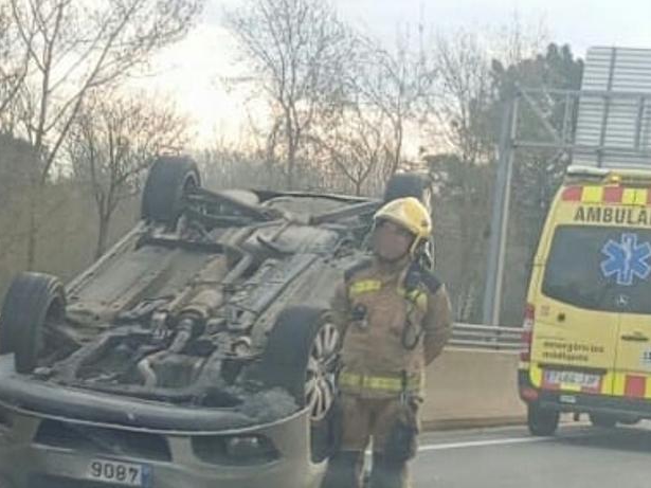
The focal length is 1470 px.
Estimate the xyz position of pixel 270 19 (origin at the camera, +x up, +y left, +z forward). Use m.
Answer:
(6.14, 1.50, 40.11)

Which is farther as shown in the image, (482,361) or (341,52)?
(341,52)

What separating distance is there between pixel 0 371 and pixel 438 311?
7.04ft

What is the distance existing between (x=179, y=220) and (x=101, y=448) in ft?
7.80

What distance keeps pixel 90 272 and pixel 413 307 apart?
253cm

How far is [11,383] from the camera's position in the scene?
6.95m

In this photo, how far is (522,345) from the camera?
14591mm

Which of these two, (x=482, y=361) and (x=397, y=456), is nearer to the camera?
(x=397, y=456)

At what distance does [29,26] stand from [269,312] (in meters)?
26.1

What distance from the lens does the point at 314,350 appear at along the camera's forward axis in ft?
23.6

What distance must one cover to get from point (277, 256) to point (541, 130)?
2508cm

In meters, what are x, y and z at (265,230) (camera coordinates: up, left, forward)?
(0.08, 0.36, 8.83)

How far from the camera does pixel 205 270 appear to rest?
331 inches

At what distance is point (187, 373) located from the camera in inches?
287

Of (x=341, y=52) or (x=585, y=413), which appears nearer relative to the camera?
(x=585, y=413)

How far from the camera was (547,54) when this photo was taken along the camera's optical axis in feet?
153

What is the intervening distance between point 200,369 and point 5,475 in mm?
1055

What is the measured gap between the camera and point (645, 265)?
547 inches

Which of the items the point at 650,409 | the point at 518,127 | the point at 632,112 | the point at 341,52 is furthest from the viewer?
the point at 341,52

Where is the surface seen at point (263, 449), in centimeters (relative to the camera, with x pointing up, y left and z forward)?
(-96, 29, 685)

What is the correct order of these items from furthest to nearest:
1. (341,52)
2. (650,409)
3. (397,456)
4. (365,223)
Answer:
(341,52) → (650,409) → (365,223) → (397,456)

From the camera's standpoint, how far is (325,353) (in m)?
7.33

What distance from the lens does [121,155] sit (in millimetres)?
36316
